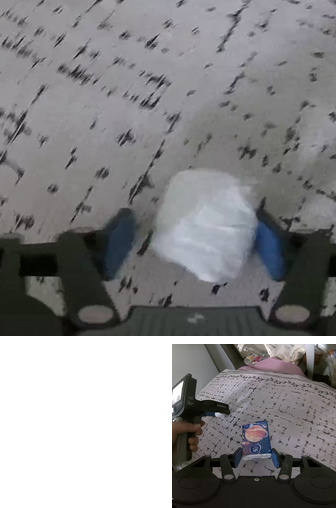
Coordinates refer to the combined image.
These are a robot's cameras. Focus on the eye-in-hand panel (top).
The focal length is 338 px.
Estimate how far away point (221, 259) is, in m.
0.127
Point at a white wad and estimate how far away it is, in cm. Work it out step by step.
Pixel: (205, 230)
Edges: (191, 272), (222, 171)
Size in pixels = sqrt((222 - 191)^2 + (272 - 171)^2) = 106 px
Physical size ≈ 4.4 cm
Distance = focal length * physical size / size in pixels = 338 * 4.4 / 106 = 14.0 cm
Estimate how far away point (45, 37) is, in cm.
20.4
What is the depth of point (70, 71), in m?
0.192
